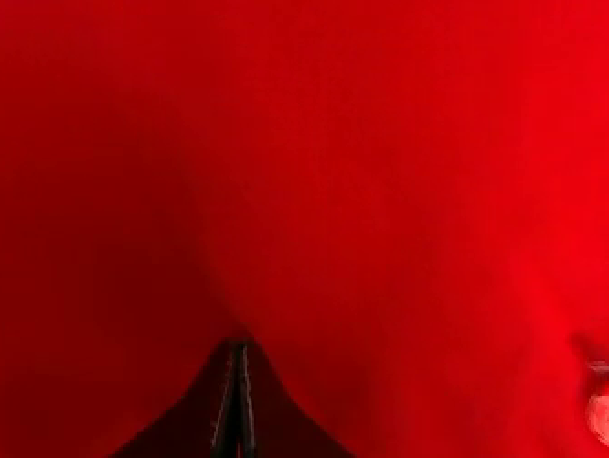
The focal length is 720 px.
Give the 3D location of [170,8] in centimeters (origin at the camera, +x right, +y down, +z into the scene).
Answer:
(-3.0, -4.9, 16.1)

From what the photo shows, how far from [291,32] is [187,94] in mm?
27

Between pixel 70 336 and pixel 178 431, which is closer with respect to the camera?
pixel 178 431

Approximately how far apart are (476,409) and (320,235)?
0.169 feet

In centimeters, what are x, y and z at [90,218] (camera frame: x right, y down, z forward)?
(-5.0, -0.2, 16.5)

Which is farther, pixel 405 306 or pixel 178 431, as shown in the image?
pixel 405 306

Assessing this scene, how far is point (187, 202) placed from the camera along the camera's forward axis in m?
0.165

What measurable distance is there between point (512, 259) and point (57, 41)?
114 millimetres

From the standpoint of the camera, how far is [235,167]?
6.44 inches

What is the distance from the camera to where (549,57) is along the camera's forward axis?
158 mm

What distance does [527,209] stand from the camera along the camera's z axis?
0.159 meters

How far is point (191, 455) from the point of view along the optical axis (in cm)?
8.4

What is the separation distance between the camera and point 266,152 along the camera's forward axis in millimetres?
163

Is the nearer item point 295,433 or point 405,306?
point 295,433

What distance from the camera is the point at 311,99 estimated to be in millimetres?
161

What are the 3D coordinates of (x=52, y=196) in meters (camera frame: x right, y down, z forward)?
(-0.060, -0.008, 0.165)

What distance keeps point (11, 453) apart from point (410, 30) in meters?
0.134

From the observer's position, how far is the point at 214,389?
111 mm

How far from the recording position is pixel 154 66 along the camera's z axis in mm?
163

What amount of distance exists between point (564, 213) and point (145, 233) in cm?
9.3
